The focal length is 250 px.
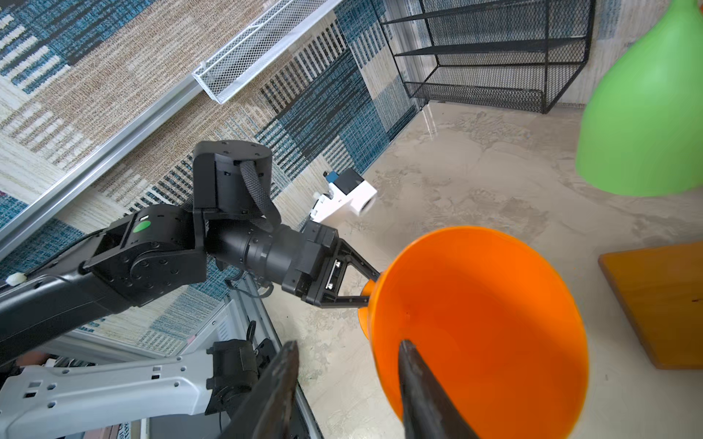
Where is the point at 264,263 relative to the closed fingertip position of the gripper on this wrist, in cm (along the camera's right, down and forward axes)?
(-7.8, -0.8, 14.2)

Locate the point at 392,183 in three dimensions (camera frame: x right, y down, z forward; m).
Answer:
(0.111, -0.079, 0.617)

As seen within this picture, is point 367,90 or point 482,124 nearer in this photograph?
point 482,124

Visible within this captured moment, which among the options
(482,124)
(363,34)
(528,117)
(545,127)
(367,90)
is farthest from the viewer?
(367,90)

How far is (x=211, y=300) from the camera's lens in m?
0.667

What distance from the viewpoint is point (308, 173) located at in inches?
27.10

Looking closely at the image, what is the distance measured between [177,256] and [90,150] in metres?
0.408

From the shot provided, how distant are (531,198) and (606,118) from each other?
0.269 metres

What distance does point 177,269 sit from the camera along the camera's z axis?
210 millimetres

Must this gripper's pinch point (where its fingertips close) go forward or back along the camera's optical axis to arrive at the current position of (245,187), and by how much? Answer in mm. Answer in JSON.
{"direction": "forward", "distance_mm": 121}

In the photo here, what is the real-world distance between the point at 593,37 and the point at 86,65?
0.838 m

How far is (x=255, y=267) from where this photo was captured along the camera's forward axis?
239 millimetres

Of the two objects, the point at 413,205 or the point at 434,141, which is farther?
the point at 434,141

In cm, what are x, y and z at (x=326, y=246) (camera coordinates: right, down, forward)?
(-2.0, 2.5, 22.8)

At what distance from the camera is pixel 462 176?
1.715 feet

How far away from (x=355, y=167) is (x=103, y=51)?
569mm

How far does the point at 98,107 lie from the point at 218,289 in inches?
17.31

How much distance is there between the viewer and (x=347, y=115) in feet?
2.254

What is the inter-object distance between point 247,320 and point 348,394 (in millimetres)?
315

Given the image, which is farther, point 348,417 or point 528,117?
point 528,117

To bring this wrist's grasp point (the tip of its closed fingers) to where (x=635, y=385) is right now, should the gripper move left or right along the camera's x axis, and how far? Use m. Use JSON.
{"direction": "right", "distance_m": 0.303}

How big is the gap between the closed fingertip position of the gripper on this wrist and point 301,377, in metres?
0.423

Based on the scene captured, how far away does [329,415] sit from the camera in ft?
1.273

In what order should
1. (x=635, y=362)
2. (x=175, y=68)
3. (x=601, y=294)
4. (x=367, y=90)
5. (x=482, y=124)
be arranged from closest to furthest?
(x=635, y=362) < (x=601, y=294) < (x=175, y=68) < (x=482, y=124) < (x=367, y=90)

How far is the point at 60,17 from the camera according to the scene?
0.366 m

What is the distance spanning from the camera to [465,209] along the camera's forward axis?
0.476 meters

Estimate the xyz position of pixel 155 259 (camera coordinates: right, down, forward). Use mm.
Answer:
(-153, 32, 198)
